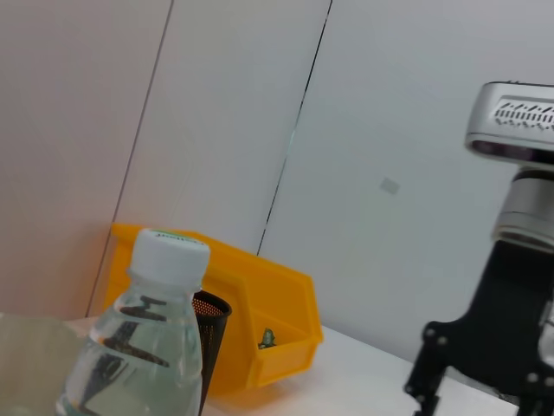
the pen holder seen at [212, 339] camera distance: 40.2 centimetres
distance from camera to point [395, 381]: 72.1 centimetres
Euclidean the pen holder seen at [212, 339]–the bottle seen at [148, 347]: 19.8 centimetres
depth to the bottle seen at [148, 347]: 20.9 centimetres
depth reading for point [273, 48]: 83.1 centimetres
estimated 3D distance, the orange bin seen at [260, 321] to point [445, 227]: 40.6 centimetres
